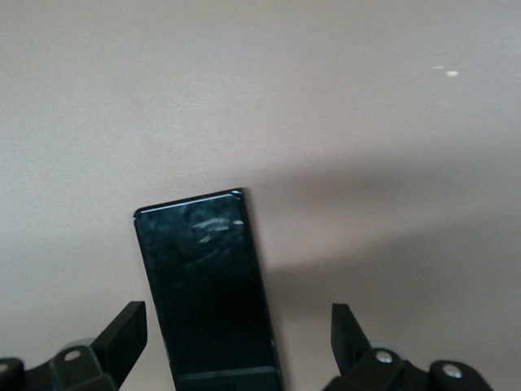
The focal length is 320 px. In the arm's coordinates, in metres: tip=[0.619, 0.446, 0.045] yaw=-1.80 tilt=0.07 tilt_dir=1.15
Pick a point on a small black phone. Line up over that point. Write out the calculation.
Small black phone: pixel (196, 240)
Where the gripper would land: (249, 284)
Offset right in the picture ≈ -0.033 m
Offset up in the picture ≈ 0.029 m
Picture right, in the arm's axes = (cos(yaw), sin(yaw)) = (cos(-1.80), sin(-1.80)) = (-0.227, -0.974)
Picture up, in the arm's axes = (-sin(yaw), cos(yaw)) = (0.974, -0.227)
Move = offset right × picture right + offset up × picture up = -0.033 × (-0.227, -0.974) + 0.029 × (0.974, -0.227) = (0.036, 0.026) m
New position = tip + move = (0.619, 0.446) + (0.036, 0.026) = (0.655, 0.472) m
Length of the move = √(0.036² + 0.026²) = 0.044 m
Lined up to begin with (within 0.02 m)? 0.044 ≥ 0.02, so no
